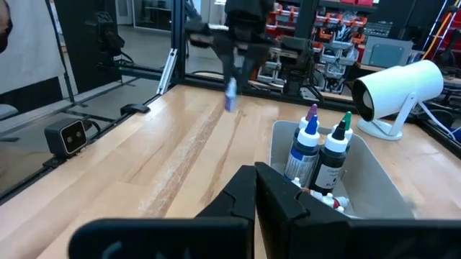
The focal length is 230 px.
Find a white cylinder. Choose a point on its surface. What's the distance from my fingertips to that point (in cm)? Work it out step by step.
Where the fingertips would meet: pixel (254, 170), depth ≈ 10.9 cm
White cylinder: pixel (416, 78), depth ≈ 49.6 cm
Forward = object depth - fingertip depth = 49.6 - 10.9 = 38.7 cm
Right of the fingertips ≈ 38.5 cm
Down from the fingertips ≈ -12.9 cm
Straight-line distance = √(forward² + right² + down²) = √(38.7² + 38.5² + (-12.9)²) = 56.1 cm
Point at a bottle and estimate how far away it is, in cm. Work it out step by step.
Location: (332, 153)
Opposite edges: (319, 191), (344, 121)
Apparent span = √((344 - 319)² + (191 - 121)²) = 74 px
Actual span ≈ 10.5 cm
Distance from the camera = focal length × actual span / apparent span = 230 × 10.5 / 74 = 32.6 cm
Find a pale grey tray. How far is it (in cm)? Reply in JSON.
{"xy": [365, 185], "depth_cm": 31.7}
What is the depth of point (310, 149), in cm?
31.3
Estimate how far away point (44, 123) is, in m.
2.018
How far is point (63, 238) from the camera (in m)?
0.245
